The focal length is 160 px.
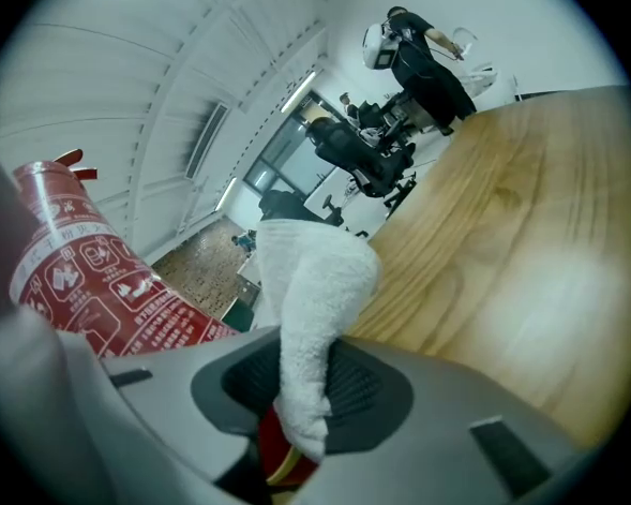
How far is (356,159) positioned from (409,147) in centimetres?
49.0

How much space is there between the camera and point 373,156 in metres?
1.096

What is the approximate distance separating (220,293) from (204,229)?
201.6cm

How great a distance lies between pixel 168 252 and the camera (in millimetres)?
3008

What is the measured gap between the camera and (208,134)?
187.4 centimetres

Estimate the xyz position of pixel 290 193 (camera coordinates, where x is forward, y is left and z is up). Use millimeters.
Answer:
(1323, 209, 506)

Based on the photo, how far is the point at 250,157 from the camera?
152.07 inches

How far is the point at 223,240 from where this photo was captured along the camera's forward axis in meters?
4.429

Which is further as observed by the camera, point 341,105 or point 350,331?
point 341,105

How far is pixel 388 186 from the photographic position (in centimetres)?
122.9

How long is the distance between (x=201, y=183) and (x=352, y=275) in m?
3.914

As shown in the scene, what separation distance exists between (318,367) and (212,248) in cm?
488.7

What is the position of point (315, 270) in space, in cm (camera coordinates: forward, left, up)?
(7.9, 0.0, -0.9)

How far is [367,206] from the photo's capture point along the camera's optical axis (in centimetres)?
234.2

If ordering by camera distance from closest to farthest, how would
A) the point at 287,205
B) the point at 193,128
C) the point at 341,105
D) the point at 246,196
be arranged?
the point at 287,205 → the point at 193,128 → the point at 341,105 → the point at 246,196

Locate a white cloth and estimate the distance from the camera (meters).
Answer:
[309,295], 0.078 meters

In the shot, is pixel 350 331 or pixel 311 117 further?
pixel 311 117

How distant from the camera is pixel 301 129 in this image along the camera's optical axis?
11.990 ft
